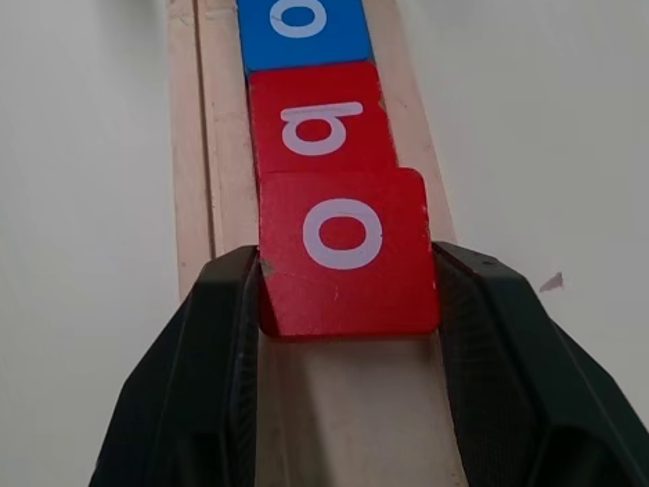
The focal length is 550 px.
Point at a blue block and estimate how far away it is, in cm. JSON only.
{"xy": [300, 17], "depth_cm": 13.6}
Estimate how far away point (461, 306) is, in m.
0.08
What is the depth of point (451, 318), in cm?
8.6
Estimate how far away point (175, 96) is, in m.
0.13
